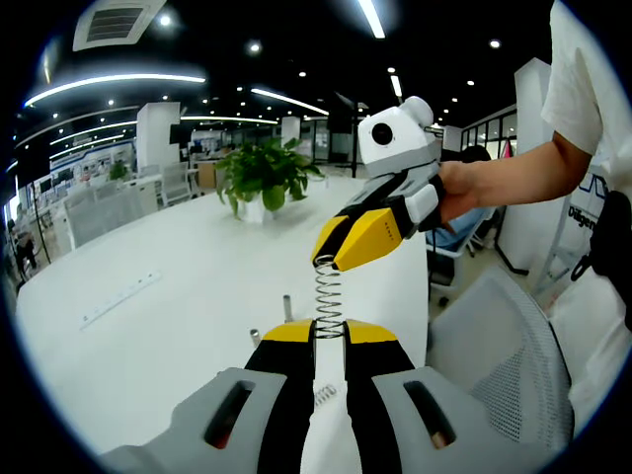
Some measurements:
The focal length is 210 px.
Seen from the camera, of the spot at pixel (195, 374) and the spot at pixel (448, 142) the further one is the spot at pixel (448, 142).
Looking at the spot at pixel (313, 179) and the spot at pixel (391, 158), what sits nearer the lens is the spot at pixel (391, 158).
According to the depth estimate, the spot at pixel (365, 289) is 41.8 centimeters from the camera.
